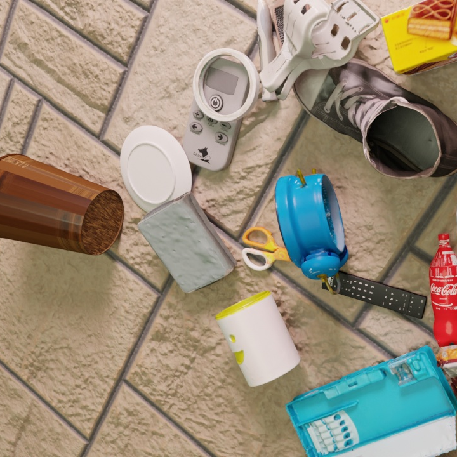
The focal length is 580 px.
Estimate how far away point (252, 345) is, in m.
0.756
